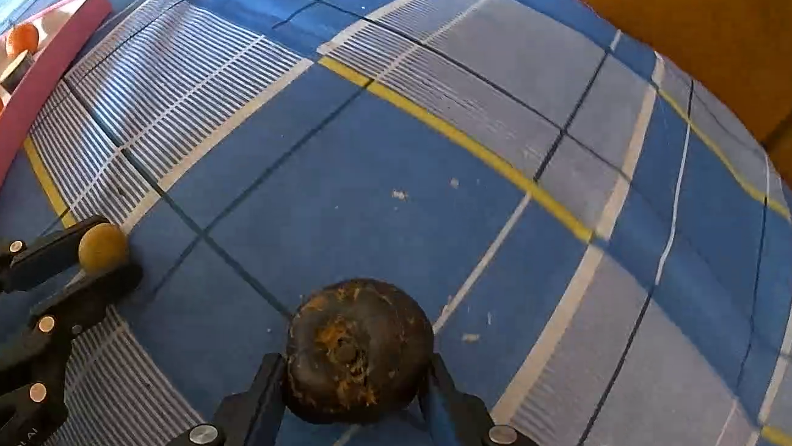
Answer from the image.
To fill a windowsill from end to end, which would you need a smaller number of, the tan fruit at column 101, row 247 or the dark brown wrinkled fruit at column 358, row 359?
the dark brown wrinkled fruit

Project the centers of the tan fruit at column 101, row 247 and the dark brown wrinkled fruit at column 358, row 359 onto the image's horizontal axis. Which end of the resulting interval, left or right, comes from the dark brown wrinkled fruit at column 358, row 359?
right

If a hook dragged the tan fruit at column 101, row 247 horizontally until it lined up with the picture's centre, would it move right or left?
right

